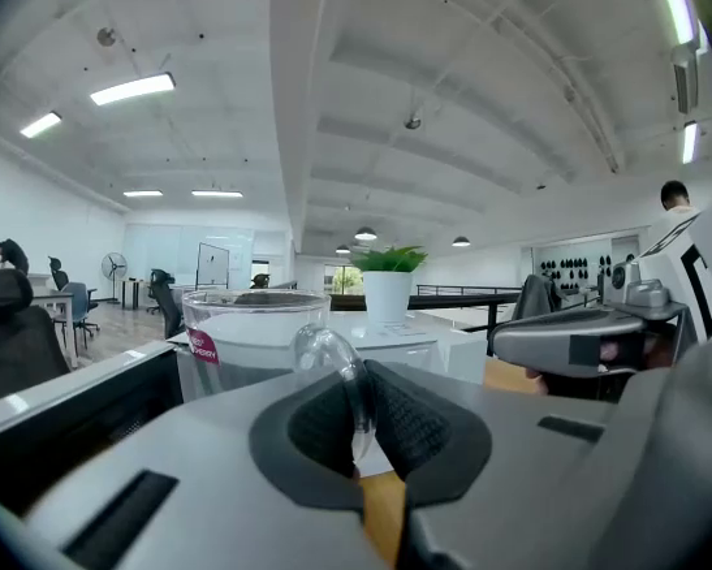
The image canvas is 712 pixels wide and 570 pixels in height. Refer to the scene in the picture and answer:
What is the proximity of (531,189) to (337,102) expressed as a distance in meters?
5.426

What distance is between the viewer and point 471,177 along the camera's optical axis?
3.910 m

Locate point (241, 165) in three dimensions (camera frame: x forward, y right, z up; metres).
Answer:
(3.803, -2.748, 2.764)

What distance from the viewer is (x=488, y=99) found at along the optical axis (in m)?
1.803

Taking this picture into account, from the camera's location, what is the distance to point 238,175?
4130mm

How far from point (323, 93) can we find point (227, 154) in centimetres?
263.7

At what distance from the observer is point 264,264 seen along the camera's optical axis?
18.055 ft

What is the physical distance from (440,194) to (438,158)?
1.597 metres

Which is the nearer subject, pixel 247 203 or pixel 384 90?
pixel 384 90

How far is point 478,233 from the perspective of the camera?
5830 mm

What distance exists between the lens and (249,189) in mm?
4765

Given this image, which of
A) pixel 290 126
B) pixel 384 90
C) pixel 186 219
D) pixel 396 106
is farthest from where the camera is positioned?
pixel 186 219

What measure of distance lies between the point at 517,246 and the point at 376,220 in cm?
485.5

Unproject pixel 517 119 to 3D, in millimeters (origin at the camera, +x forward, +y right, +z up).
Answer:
(1991, 2665, 2680)

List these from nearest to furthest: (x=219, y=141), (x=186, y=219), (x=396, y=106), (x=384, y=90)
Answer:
1. (x=384, y=90)
2. (x=396, y=106)
3. (x=219, y=141)
4. (x=186, y=219)

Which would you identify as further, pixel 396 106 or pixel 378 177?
pixel 378 177

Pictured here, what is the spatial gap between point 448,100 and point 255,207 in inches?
209.71

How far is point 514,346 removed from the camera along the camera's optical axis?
0.111m

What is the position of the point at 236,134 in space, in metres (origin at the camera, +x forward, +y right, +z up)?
(2.782, -2.307, 2.787)

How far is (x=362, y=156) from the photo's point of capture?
11.881 feet

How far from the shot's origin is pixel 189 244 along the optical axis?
4307 mm

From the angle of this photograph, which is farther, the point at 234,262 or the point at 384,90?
the point at 234,262

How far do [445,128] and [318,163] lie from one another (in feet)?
8.926
